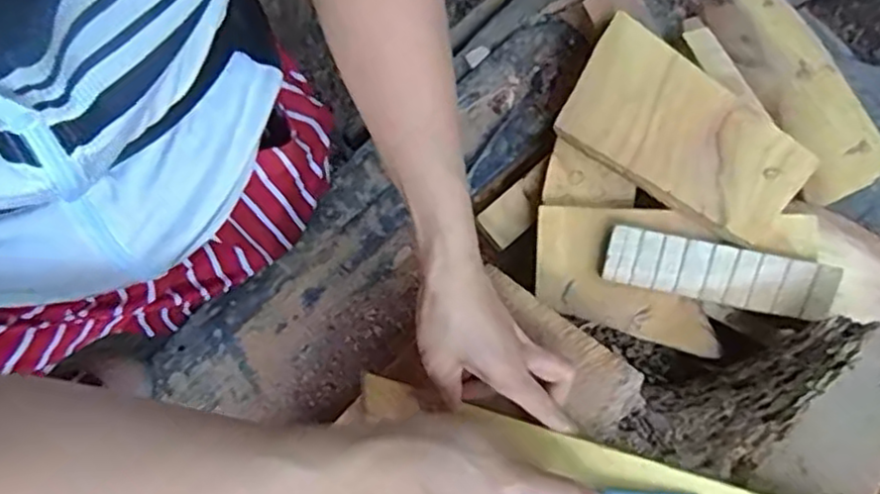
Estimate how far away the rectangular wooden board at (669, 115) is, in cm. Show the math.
Edges: (584, 67), (792, 201)
True size ≈ 21.9 cm
Size in the image = sqrt((792 - 584)^2 + (201 - 67)^2) = 247 px
Focal length ≈ 690 px
Depth = focal length * true size / size in the image = 690 * 21.9 / 247 = 61.2 cm
